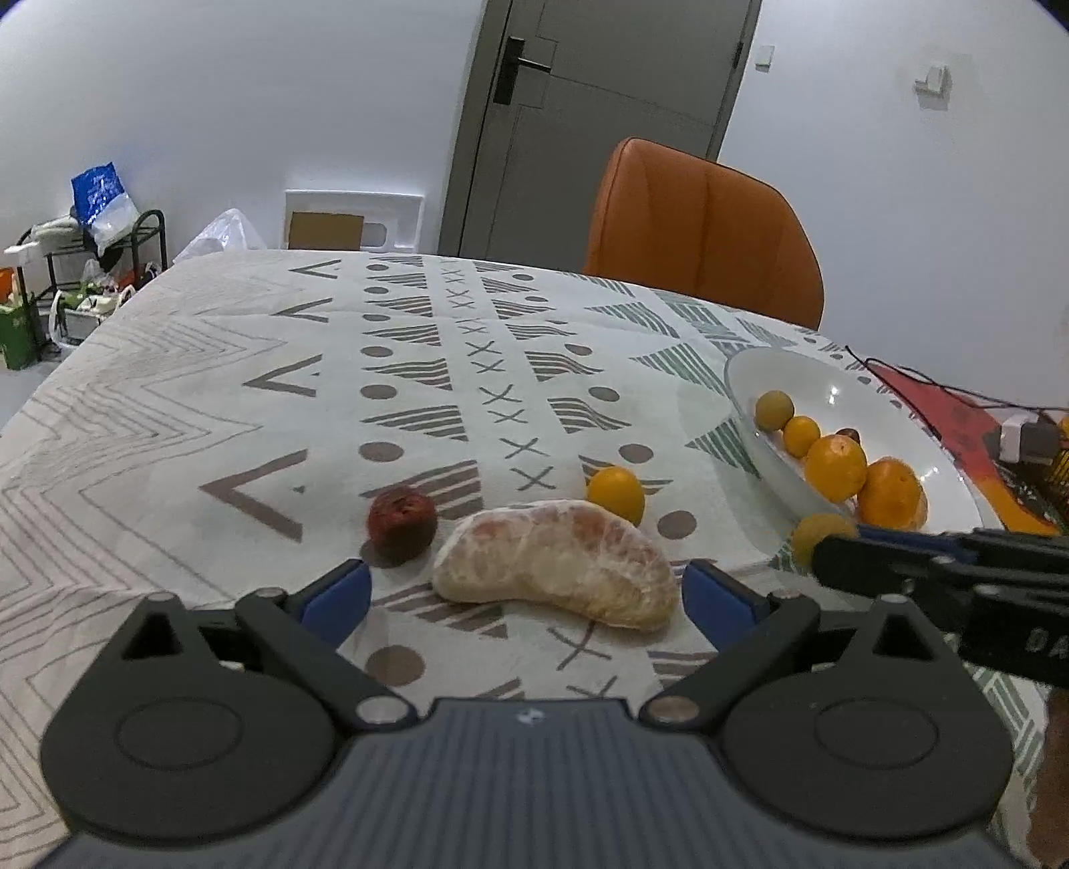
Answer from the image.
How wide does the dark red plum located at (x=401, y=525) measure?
2.5 centimetres
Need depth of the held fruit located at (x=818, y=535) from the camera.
14.9 centimetres
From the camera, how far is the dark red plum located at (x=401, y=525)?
16.5 centimetres
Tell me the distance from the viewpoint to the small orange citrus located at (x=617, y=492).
19.7 centimetres
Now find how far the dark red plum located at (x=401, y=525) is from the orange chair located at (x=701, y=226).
73.0 centimetres
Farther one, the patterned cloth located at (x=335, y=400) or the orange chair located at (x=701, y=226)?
the orange chair
